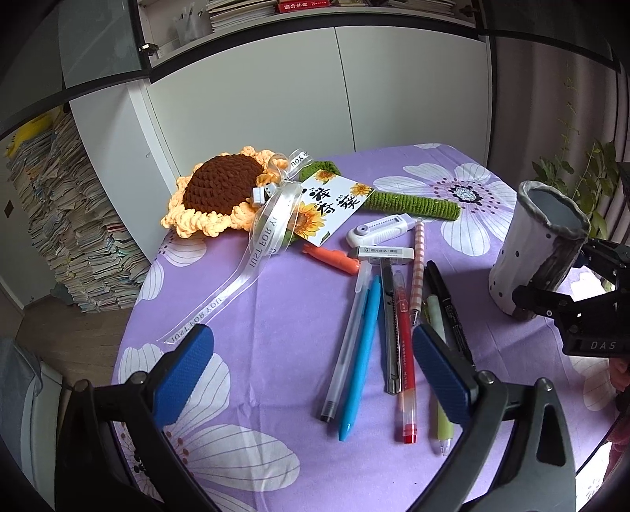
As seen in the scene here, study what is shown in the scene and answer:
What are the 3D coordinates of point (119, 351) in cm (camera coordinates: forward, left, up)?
(19.5, 22.9, -11.0)

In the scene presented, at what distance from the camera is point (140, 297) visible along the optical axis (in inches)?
10.15

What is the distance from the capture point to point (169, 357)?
0.076m

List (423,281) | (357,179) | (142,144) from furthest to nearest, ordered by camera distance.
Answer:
1. (142,144)
2. (357,179)
3. (423,281)

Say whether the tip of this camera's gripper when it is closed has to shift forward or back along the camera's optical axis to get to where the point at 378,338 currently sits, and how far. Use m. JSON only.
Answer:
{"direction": "forward", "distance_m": 0.046}

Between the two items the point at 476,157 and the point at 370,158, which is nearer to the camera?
the point at 370,158

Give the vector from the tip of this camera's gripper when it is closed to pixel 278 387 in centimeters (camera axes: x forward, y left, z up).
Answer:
(2.9, 2.8, -6.2)

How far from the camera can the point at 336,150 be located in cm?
64.3

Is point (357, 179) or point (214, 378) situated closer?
point (214, 378)

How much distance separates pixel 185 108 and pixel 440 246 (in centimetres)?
66.1

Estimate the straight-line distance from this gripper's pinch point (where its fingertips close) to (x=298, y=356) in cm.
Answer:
6.4

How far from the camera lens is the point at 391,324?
17.8 centimetres

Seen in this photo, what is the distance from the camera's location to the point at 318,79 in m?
0.496

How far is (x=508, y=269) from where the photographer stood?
14.6 cm

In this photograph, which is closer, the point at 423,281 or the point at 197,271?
the point at 423,281

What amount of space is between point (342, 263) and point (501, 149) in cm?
88.5

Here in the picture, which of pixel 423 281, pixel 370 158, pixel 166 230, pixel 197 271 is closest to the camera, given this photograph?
pixel 423 281

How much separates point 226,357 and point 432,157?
45.6cm

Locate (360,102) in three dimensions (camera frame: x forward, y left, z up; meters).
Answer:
(0.553, -0.121, 0.419)

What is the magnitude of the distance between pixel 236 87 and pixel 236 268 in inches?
19.73

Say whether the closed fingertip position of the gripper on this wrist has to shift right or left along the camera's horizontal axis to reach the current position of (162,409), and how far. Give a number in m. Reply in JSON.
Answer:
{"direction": "left", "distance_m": 0.052}

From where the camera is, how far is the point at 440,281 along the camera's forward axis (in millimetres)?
194

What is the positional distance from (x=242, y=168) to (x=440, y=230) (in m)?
0.271

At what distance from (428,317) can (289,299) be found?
12.4 centimetres

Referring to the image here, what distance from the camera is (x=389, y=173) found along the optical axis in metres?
0.366

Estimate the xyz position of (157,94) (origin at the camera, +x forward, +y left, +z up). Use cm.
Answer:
(42.9, 42.4, 43.5)

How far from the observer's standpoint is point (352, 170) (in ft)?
1.280
